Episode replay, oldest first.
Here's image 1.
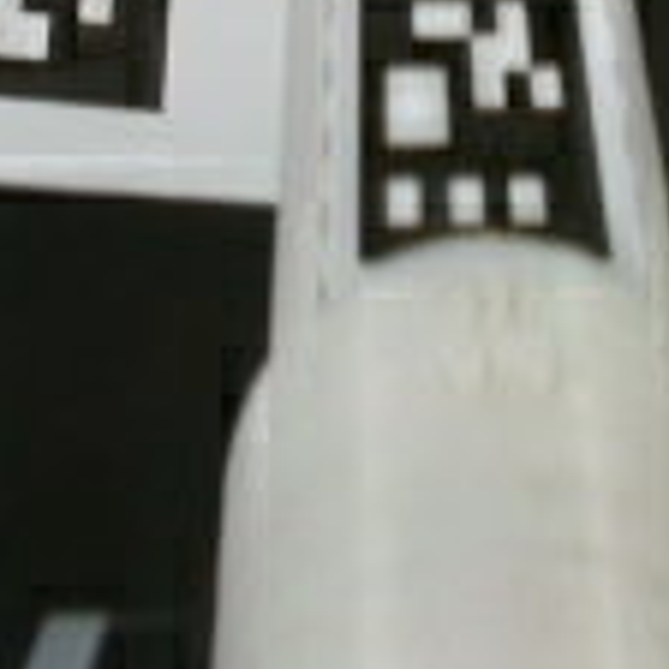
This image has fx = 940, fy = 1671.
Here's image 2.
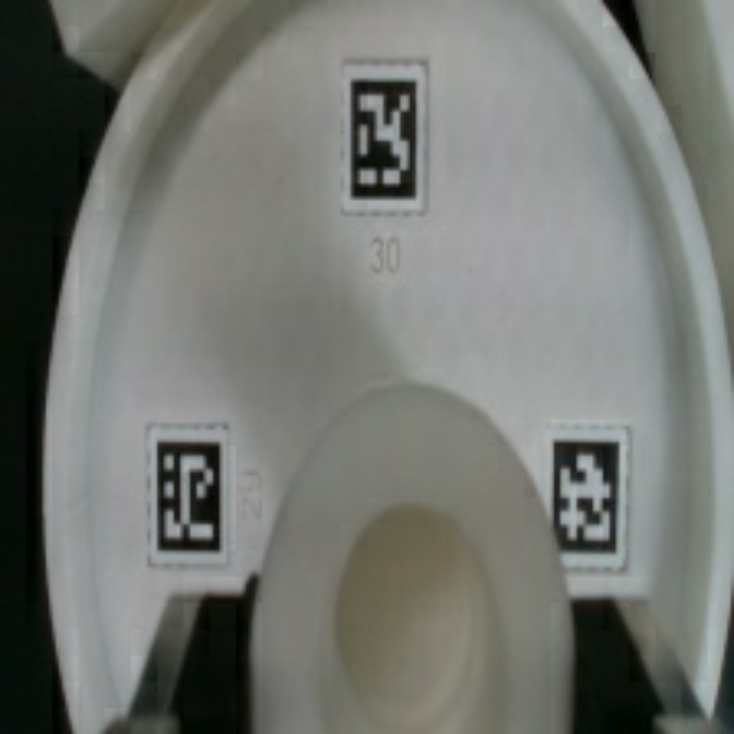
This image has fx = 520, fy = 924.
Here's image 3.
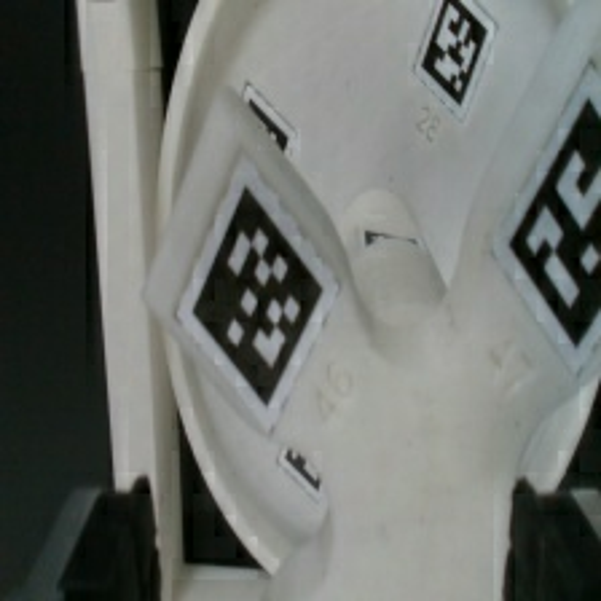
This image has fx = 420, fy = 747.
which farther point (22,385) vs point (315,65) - point (22,385)
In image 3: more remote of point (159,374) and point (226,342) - point (159,374)
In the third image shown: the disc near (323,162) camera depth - 19.1cm
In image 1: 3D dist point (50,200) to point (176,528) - 4.5cm
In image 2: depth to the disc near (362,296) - 15.8cm
